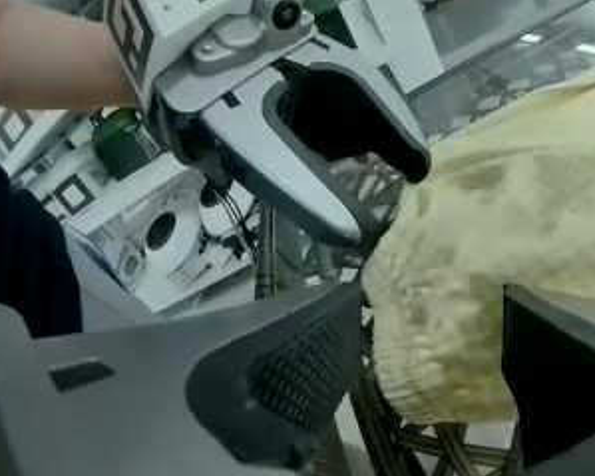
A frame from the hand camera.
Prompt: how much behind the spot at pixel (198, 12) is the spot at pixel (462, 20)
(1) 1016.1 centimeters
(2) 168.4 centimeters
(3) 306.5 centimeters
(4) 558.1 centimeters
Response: (2)

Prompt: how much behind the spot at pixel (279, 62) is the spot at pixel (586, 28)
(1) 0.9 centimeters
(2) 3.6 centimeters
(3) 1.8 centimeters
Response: (2)

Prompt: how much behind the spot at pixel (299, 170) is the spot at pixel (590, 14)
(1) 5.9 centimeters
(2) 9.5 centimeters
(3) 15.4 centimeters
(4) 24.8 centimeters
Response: (1)

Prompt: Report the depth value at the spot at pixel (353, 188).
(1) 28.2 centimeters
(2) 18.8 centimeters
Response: (1)

